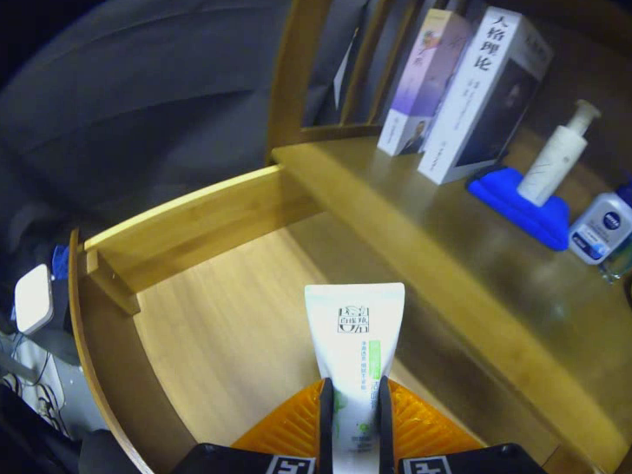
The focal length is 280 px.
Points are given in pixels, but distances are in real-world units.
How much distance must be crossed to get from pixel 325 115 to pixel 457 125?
0.597 meters

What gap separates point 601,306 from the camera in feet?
0.573

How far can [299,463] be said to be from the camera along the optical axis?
5.4 cm

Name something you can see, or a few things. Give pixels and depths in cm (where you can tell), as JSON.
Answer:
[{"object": "bench", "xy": [494, 293], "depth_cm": 18.3}, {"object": "open drawer", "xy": [216, 328], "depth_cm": 26.9}, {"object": "blue cloth", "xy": [519, 207], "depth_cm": 25.4}, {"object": "small white-and-blue bottle", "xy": [605, 224]}, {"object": "white tube", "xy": [355, 354], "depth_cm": 12.8}, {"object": "white pump bottle", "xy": [559, 154], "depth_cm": 22.8}]

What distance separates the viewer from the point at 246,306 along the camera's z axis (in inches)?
11.55

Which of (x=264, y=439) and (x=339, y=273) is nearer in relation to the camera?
(x=264, y=439)

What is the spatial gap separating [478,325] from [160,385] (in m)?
0.289

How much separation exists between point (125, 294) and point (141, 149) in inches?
27.08

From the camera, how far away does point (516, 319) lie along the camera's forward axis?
164 millimetres

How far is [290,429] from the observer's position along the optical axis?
0.081 meters

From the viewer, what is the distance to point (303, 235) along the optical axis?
38.1 centimetres

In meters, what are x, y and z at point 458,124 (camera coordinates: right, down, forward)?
(0.137, -0.137, 0.243)

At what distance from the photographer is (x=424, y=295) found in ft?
0.588

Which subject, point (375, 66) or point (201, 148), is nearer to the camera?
point (375, 66)

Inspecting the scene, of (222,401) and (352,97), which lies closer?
(222,401)

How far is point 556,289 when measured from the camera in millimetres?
190

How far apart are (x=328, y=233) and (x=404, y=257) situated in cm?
19.0

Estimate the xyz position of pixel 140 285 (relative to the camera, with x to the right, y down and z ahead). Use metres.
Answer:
(-0.213, 0.056, 0.289)
